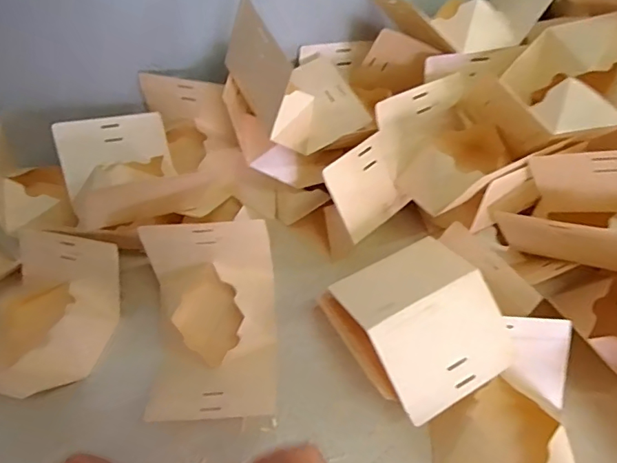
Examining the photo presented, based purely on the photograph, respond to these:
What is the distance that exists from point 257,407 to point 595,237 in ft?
1.208

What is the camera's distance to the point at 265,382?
48.9 cm

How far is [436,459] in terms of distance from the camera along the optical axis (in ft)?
1.443

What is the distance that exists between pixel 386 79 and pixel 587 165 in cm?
28.7

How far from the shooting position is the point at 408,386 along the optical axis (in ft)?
1.386

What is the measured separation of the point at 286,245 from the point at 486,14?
0.366 metres

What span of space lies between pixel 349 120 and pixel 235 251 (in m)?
0.232

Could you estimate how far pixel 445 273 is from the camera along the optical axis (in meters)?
0.469

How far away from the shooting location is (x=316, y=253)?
622 millimetres

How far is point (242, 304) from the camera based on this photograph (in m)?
0.498

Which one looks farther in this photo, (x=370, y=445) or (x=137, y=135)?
(x=137, y=135)

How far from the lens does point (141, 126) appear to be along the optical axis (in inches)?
23.94

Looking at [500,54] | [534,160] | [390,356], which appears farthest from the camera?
[500,54]

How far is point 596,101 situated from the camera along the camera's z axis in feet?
1.486

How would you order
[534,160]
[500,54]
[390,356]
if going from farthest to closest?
[500,54]
[534,160]
[390,356]

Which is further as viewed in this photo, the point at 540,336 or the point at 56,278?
the point at 56,278

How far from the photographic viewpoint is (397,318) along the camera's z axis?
432mm

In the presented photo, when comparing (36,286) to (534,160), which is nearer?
(534,160)

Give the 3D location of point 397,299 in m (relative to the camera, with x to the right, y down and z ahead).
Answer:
(0.083, 0.063, 0.454)

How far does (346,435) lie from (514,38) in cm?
47.4

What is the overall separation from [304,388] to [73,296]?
0.275 metres

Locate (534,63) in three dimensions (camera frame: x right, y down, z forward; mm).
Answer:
(258, -192, 557)

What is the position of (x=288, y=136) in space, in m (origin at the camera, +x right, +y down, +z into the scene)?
(-0.022, -0.106, 0.539)
